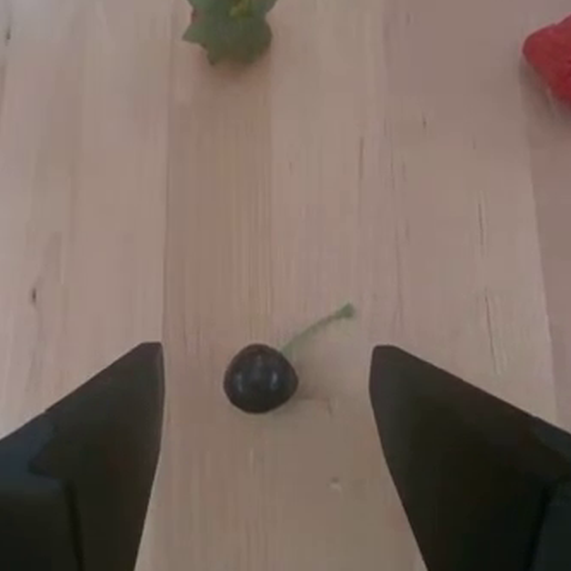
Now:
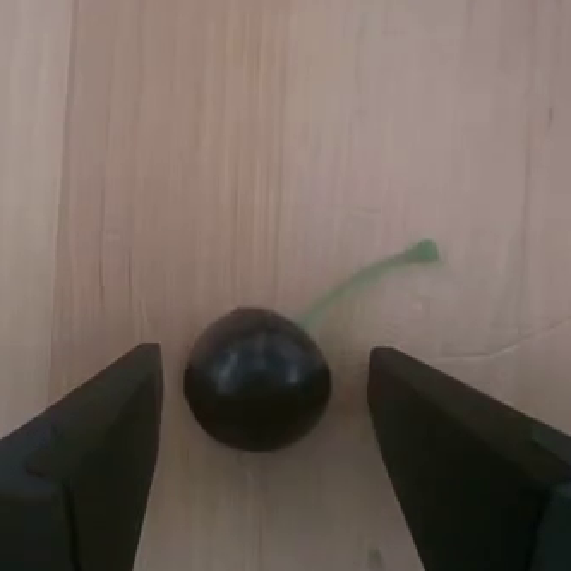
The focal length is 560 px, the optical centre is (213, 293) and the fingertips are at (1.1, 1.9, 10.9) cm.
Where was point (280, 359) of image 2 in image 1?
[268, 368]
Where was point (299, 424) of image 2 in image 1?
[279, 400]
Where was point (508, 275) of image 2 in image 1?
[393, 318]
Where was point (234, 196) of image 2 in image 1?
[248, 290]
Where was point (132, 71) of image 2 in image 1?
[196, 231]
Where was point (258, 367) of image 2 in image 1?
[256, 372]
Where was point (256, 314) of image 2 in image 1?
[257, 346]
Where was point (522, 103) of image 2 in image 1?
[391, 230]
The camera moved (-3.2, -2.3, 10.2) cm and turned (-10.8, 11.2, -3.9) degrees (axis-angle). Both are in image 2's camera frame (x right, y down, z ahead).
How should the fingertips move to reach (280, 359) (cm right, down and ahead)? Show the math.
In image 1: (268, 368)
Lens distortion: small
With the camera's turn undone = (268, 368) rotated by (10.8, -11.2, 3.9) degrees = (156, 262)
Parallax in x = 156 - 280 = -124 px
Pixels from centre = 156 - 213 = -57 px
Depth = (focal length * move right - pixels from centre * move ahead) / parallax = (560 * (-3.2) - (-57) * 10.2) / (-124) = (-1792 - (-581.4)) / (-124) = -1210.6 / (-124) = 9.8 cm
Right of the camera = (x - centre x) * depth / focal length = (280 - 213) * 9.8 / 560 = 1.2 cm
Down from the camera = (y - centre y) * depth / focal length = (359 - 293) * 9.8 / 560 = 1.2 cm
Offset = (right, down, depth) - fingertips = (1.2, 1.2, 9.8) - (1.1, 1.9, 10.9) = (0.1, -0.7, -1.1) cm
Between the fingers? maybe
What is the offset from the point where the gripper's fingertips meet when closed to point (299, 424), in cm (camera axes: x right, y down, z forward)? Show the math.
In image 1: (279, 400)
Lens distortion: small
With the camera's turn undone = (279, 400) rotated by (10.8, -11.2, 3.9) degrees = (165, 293)
Parallax in x = 165 - 299 = -134 px
Pixels from centre = 165 - 213 = -48 px
Depth = (focal length * move right - pixels from centre * move ahead) / parallax = (560 * (-3.2) - (-48) * 10.2) / (-134) = (-1792 - (-489.6)) / (-134) = -1302.4 / (-134) = 9.7 cm
Right of the camera = (x - centre x) * depth / focal length = (299 - 213) * 9.7 / 560 = 1.5 cm
Down from the camera = (y - centre y) * depth / focal length = (424 - 293) * 9.7 / 560 = 2.3 cm
Offset = (right, down, depth) - fingertips = (1.5, 2.3, 9.7) - (1.1, 1.9, 10.9) = (0.4, 0.4, -1.2) cm
Between the fingers? yes
